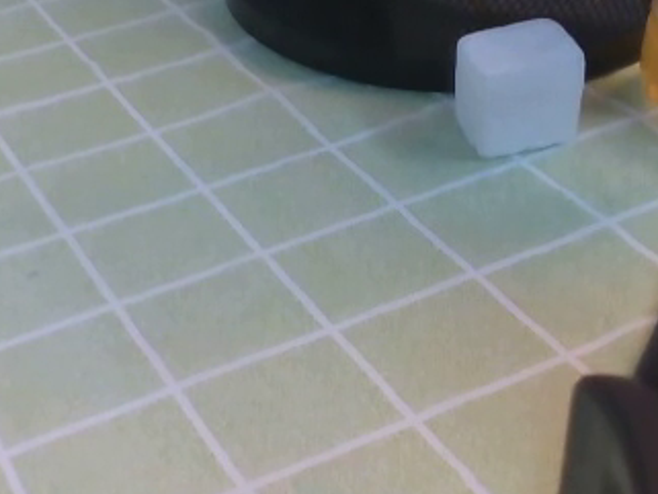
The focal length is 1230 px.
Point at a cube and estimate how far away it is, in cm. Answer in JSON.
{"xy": [519, 74], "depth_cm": 37.7}
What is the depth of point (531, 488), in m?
0.290
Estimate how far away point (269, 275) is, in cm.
35.8
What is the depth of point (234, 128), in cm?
42.3
